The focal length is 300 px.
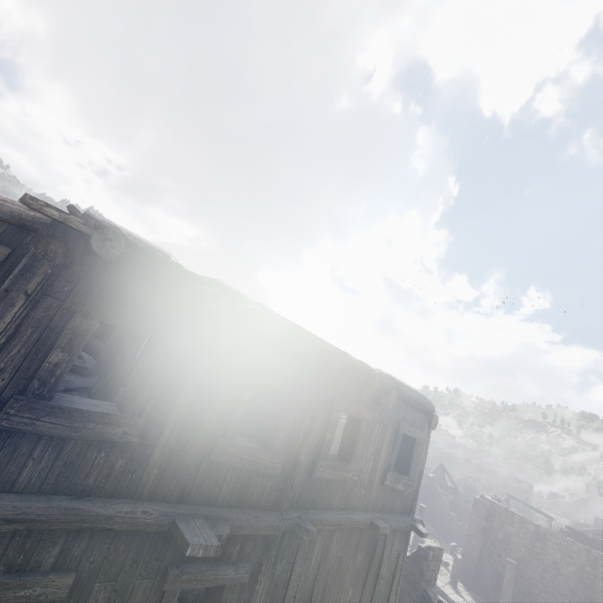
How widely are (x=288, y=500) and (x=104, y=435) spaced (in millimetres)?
3213

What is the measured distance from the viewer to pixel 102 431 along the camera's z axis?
3.38m

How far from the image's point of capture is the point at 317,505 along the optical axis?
5594 millimetres

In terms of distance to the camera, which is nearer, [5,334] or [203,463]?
[5,334]

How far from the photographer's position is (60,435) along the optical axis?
3139 mm

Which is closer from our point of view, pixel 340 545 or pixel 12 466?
pixel 12 466

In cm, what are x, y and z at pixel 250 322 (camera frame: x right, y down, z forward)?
(-52, 22, 308)

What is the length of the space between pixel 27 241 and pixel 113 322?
277 centimetres

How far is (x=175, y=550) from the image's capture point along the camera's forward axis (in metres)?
3.96

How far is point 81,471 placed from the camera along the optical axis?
331 cm

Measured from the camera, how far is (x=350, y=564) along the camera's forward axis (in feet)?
20.0

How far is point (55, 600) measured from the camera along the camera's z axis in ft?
10.1

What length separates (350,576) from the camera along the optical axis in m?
6.13

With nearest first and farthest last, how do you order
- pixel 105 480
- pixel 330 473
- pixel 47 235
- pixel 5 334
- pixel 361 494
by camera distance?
pixel 5 334
pixel 47 235
pixel 105 480
pixel 330 473
pixel 361 494

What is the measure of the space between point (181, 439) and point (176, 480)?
0.51m

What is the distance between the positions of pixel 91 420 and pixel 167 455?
1.06m

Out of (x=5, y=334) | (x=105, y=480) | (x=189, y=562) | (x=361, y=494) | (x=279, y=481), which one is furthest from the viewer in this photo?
(x=361, y=494)

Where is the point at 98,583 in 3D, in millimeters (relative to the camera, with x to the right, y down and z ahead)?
(-2287, 3179, 3396)

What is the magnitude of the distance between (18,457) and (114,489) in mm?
1040

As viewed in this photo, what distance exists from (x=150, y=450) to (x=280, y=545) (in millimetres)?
2939

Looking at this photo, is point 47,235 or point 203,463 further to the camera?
point 203,463

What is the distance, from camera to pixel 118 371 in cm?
725

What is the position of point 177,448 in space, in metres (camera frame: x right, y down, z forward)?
(-1.64, 1.95, 3.98)
